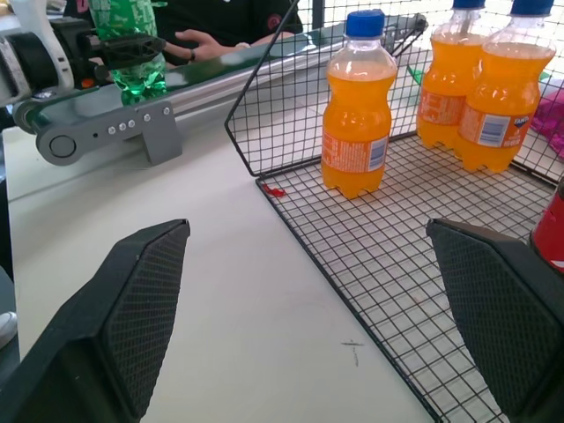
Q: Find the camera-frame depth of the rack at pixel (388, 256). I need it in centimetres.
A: Approx. 28.7 cm.
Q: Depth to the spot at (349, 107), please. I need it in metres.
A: Approx. 0.294 m.
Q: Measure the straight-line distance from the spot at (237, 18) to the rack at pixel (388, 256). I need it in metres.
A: Approx. 0.812 m.
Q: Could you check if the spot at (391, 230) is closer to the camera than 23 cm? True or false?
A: False.
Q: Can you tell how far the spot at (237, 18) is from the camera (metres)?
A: Approx. 0.877 m.
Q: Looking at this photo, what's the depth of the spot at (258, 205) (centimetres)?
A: Approx. 34.8 cm.
